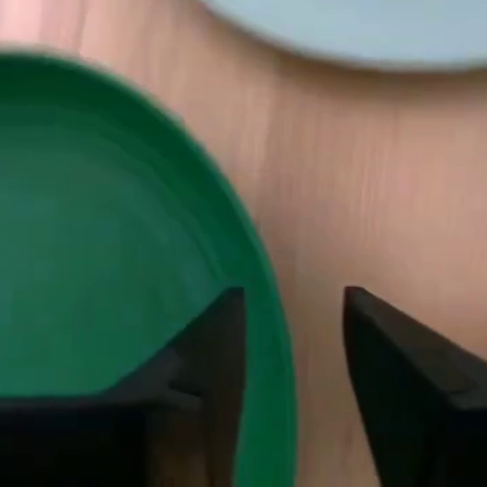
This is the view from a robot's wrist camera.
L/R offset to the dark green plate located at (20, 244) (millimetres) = left by 98
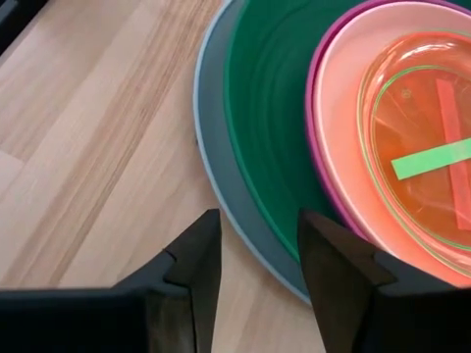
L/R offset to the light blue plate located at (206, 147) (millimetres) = left by 21
